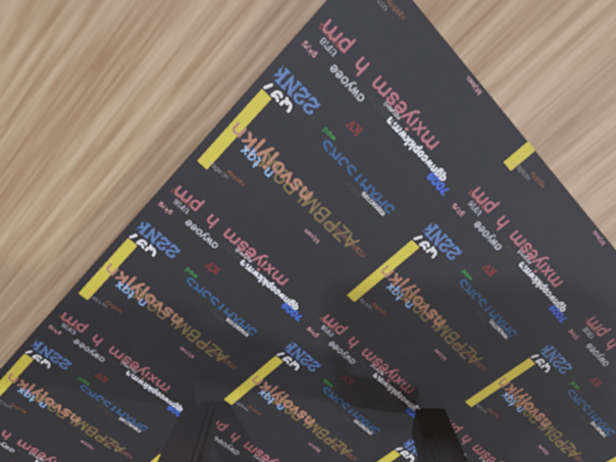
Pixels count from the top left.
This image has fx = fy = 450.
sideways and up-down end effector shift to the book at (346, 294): right by 0.009 m and up by 0.037 m
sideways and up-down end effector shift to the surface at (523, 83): right by 0.051 m and up by 0.090 m
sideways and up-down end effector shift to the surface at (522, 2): right by 0.048 m and up by 0.107 m
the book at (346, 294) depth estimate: 0.120 m
